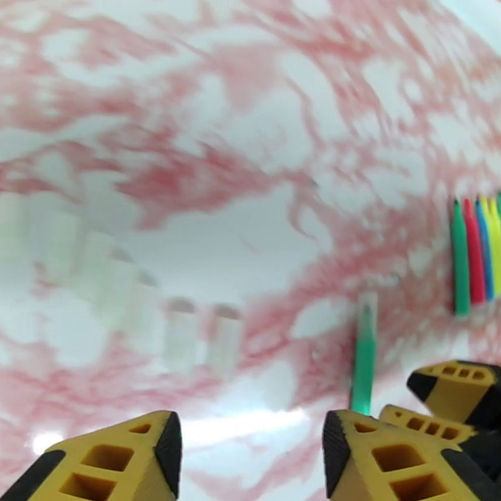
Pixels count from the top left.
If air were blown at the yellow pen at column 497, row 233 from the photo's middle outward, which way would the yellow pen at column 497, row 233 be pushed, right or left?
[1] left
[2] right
[2]

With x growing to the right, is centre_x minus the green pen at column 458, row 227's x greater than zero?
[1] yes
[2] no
[2]

